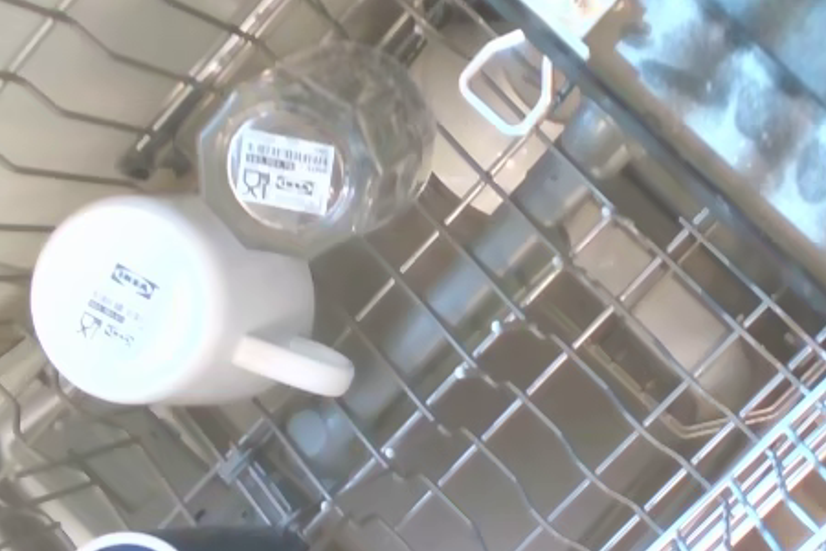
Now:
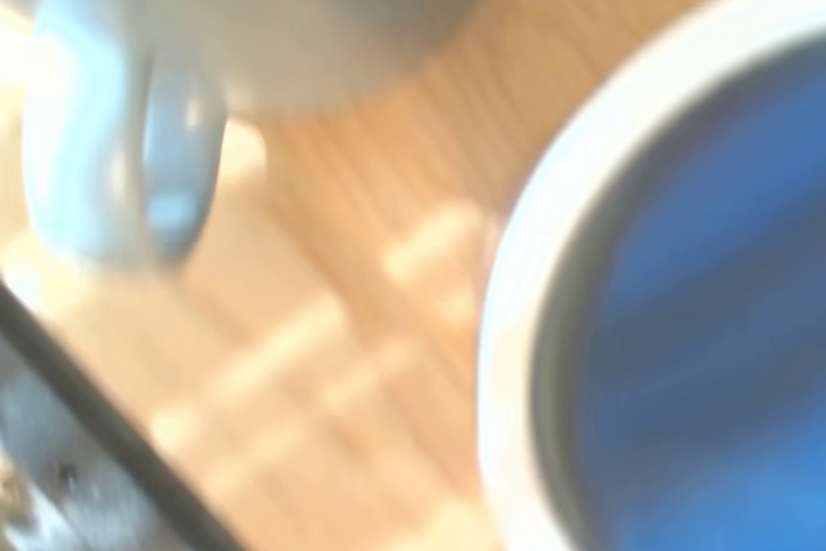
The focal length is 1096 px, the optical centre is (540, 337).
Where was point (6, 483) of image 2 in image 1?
out of view
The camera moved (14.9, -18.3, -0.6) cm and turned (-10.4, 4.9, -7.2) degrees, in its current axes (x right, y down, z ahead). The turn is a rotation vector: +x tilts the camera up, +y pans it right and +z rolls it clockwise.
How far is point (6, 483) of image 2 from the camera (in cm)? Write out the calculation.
Match in image 1: out of view, so can't triangulate
Depth by eye ≈ 28.2 cm
